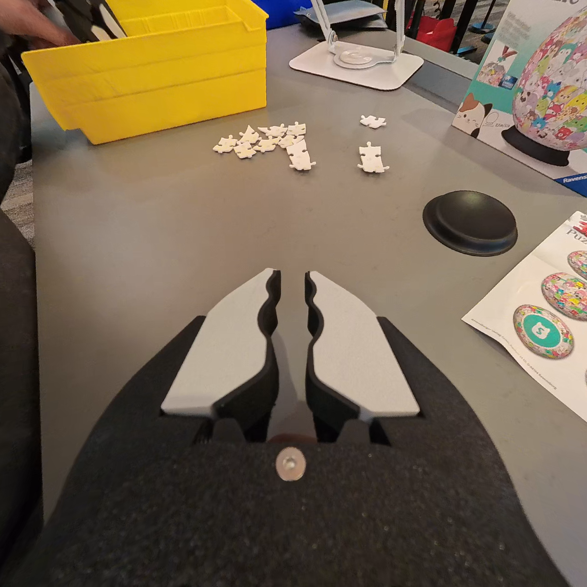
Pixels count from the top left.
Straight-line distance, point 209,109 to point 256,135, in mm? Leave out the unit. 91
How far does the camera sit from point 11,555, in mm? Leave out the unit. 147
At what distance from the camera does point 129,132 appear, in mm? Leave out the unit. 355
how far is point 131,196 from point 527,33 in real life
Measure in mm. Leave out the unit. 467
How far is point 11,555 away from point 129,132, in mm? Leave out the unit. 446
Does point 209,109 appear closer to the camera than point 527,33 in this picture? no
By what amount is point 209,147 deeper than point 131,196, in mm? Leave out the unit. 50
